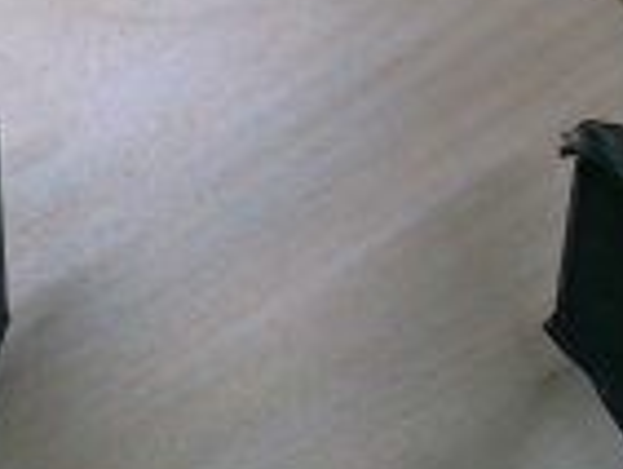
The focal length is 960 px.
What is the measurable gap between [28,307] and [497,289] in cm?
5.5

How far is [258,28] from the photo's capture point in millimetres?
127

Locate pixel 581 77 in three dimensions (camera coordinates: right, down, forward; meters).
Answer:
(0.035, -0.021, 0.130)

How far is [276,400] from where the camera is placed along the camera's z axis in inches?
4.30

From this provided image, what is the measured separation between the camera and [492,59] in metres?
0.129

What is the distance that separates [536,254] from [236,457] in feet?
0.143

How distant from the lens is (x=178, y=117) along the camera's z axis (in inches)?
4.74

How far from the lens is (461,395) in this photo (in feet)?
0.368

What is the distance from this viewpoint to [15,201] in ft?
0.372

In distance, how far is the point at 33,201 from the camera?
114 millimetres

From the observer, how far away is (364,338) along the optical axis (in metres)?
0.113

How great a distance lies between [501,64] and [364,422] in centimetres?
5.1

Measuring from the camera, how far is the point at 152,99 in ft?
0.396

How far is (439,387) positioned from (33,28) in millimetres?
68

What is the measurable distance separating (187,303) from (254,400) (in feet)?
0.044

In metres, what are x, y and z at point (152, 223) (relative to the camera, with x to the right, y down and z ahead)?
(-0.019, -0.001, 0.115)

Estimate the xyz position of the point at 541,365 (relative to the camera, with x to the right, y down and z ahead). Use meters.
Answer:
(0.026, 0.015, 0.115)
